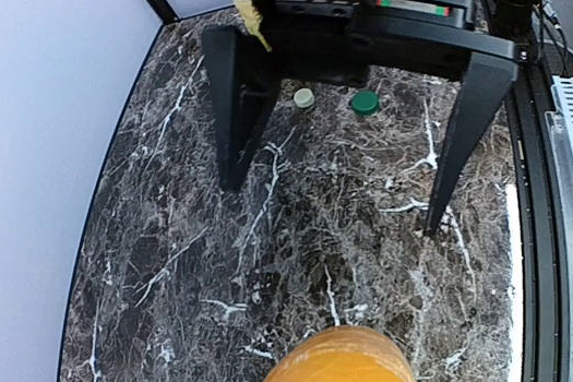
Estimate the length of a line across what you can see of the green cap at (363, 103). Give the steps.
Actual size ≈ 4.1 cm
Edges: (350, 103), (379, 103)
Size in pixels = 379 − 350 = 29 px
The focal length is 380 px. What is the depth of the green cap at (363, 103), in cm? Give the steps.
Distance = focal length × actual size / size in pixels = 380 × 4.1 / 29 = 53.7 cm
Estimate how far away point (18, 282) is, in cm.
47.0
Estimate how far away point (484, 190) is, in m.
0.443
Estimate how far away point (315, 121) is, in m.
0.540
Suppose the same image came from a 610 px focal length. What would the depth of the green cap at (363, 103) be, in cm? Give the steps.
Distance = focal length × actual size / size in pixels = 610 × 4.1 / 29 = 86.2 cm
